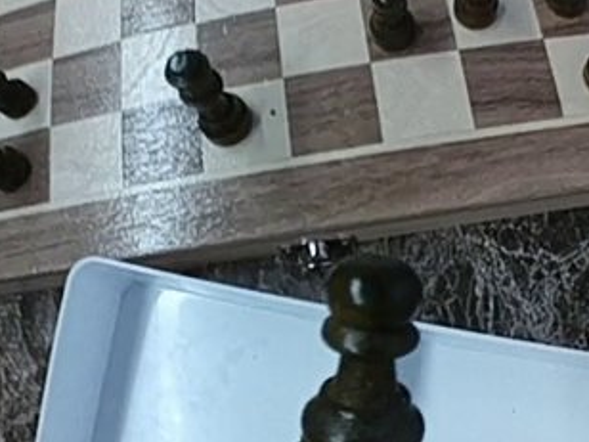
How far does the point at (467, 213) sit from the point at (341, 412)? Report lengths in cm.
roughly 14.5 centimetres
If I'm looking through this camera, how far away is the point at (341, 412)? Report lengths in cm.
About 7.4 centimetres.
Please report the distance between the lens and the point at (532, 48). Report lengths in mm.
It's roughly 209 millimetres from the lens.
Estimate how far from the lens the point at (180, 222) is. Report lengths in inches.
8.6 inches.
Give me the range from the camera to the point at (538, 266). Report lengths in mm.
The point at (538, 266) sits about 217 millimetres away.
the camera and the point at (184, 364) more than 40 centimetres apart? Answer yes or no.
No
